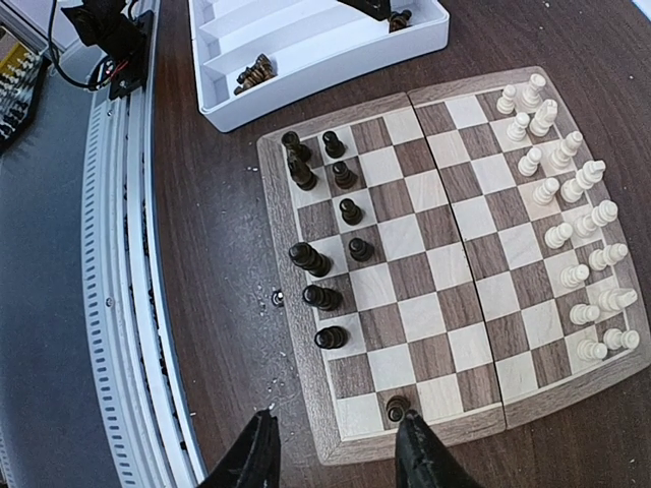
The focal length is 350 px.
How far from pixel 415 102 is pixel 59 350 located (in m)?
0.499

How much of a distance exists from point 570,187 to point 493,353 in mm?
139

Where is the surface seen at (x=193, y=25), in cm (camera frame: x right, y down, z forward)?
(-17.4, -27.4, 35.7)

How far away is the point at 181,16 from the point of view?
439mm

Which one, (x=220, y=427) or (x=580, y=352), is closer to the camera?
(x=580, y=352)

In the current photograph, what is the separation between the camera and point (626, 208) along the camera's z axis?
237 millimetres

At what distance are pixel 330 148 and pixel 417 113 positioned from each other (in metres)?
0.082

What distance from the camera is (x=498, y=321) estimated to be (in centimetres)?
22.4

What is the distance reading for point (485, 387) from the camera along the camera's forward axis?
8.45 inches

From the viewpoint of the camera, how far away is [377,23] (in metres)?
0.339

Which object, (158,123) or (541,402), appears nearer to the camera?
(541,402)

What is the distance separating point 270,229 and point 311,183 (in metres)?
0.062

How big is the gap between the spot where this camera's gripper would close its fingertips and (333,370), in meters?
0.156

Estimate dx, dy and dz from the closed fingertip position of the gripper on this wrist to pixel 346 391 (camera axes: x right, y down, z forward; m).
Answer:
(0.010, 0.056, 0.145)

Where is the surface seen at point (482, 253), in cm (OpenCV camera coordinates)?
(11.2, 0.9, 23.8)

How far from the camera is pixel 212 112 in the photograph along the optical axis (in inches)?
12.20

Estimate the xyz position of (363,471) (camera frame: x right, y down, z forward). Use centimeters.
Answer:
(2.7, 18.9, 24.0)

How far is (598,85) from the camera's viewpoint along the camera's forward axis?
26.8 centimetres

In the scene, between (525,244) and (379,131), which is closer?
(525,244)

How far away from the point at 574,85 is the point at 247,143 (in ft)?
1.154

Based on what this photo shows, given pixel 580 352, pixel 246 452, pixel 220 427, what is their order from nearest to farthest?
pixel 246 452, pixel 580 352, pixel 220 427

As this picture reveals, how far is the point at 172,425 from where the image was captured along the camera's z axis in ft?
0.933

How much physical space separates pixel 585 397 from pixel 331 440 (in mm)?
198

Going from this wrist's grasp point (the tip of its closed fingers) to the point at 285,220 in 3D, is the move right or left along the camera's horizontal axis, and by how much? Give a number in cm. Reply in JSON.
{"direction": "left", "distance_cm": 3.9}

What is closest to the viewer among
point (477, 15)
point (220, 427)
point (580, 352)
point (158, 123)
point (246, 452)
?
point (246, 452)

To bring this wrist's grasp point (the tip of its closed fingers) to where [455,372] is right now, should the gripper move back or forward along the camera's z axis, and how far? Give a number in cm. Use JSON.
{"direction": "forward", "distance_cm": 13.1}

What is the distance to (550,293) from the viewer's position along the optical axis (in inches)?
8.62
